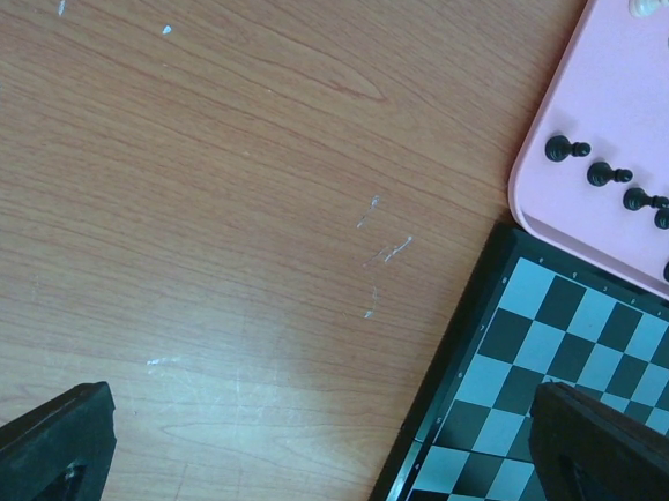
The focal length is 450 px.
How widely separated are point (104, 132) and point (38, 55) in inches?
1.45

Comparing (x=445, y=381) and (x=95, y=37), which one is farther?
(x=445, y=381)

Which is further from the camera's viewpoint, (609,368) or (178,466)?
(609,368)

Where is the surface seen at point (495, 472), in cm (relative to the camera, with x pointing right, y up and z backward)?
(11.0, -15.2, -31.1)

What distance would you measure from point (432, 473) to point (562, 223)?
0.181m

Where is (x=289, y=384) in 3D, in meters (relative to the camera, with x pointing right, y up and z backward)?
(-0.025, -0.076, -0.255)

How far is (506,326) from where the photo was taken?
0.922 ft

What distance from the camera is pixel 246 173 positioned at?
218 millimetres

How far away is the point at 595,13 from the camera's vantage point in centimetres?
26.3

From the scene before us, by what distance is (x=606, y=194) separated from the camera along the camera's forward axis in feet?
0.988

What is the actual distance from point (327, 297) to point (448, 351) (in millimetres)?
87

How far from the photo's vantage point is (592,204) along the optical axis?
0.299 m

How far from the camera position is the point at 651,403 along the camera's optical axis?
35.4 centimetres

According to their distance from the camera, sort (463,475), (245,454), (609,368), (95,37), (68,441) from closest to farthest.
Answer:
(68,441)
(95,37)
(245,454)
(463,475)
(609,368)

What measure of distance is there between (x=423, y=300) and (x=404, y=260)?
3.0cm

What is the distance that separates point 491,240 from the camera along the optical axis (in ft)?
0.907

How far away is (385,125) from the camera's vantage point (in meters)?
0.237

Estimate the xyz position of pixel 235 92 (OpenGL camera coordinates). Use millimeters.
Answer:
(-46, 73, -207)

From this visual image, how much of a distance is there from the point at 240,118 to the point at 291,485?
215mm

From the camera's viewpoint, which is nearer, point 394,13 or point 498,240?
point 394,13

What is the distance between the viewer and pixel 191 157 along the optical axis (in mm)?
207

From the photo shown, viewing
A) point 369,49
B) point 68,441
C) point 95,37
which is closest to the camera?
point 68,441
